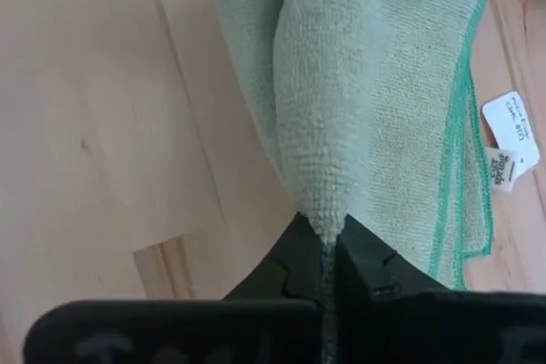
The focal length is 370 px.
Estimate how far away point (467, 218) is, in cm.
21.6
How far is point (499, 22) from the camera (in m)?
0.237
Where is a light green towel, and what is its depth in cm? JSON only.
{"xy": [351, 17], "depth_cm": 11.3}
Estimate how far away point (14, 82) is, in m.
0.154
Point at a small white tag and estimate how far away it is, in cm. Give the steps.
Location: (501, 157)
Edge pixels: (499, 189), (502, 149)
Span in the image = sqrt((502 - 499)^2 + (189 - 149)^2) = 40 px
Actual span: about 2.4 cm
Depth = focal length * actual span / span in the image = 370 * 2.4 / 40 = 22.2 cm
